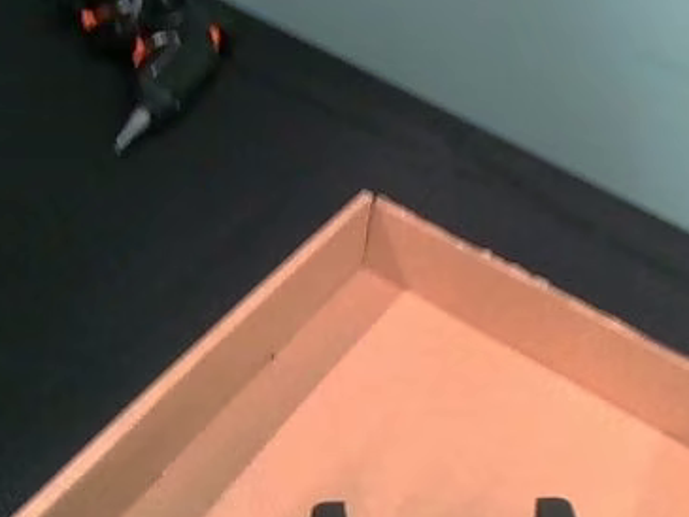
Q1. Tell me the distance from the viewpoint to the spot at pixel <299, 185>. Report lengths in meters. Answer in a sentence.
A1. From the viewpoint of this photo, the spot at pixel <299, 185> is 0.37 m away.

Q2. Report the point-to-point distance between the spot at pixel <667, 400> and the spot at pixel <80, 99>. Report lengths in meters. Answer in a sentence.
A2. The vector from the spot at pixel <667, 400> to the spot at pixel <80, 99> has a length of 0.32 m.

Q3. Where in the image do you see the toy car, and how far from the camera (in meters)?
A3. This image doesn't seem to have a toy car in it.

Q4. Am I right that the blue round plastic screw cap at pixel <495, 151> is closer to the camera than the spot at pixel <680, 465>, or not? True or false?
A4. I don't see any blue round plastic screw cap in this image.

